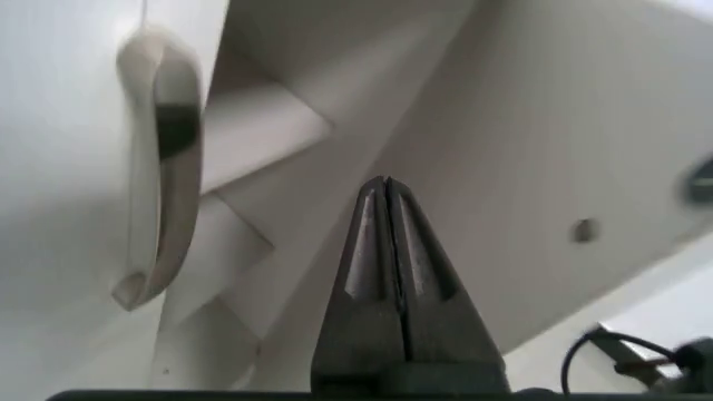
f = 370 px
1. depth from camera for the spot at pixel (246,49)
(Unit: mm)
~394 mm
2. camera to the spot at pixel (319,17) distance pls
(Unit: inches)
~13 in
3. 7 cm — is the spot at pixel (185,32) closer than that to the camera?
no
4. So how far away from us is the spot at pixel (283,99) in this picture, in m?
~0.39 m
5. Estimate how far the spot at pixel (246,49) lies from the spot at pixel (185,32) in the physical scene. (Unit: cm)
~30 cm
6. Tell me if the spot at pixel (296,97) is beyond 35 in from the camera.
no
